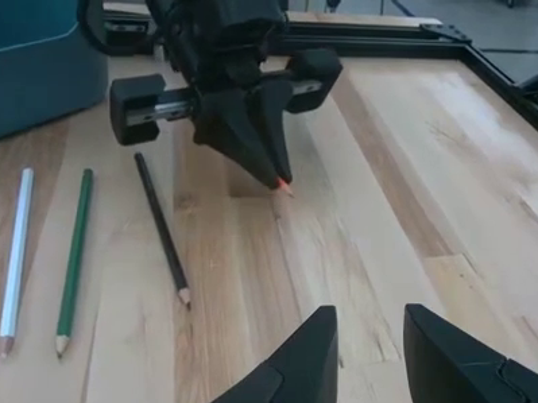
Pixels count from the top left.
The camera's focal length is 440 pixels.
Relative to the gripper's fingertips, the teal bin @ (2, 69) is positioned 26.4cm left, 6.5cm up and 26.4cm forward.
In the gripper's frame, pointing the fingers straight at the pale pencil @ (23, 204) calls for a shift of 23.4cm left and 2.8cm down.
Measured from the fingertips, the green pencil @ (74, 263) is 24.9cm away.
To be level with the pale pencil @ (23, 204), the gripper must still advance 21.1cm.
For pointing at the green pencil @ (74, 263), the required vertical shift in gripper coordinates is down.
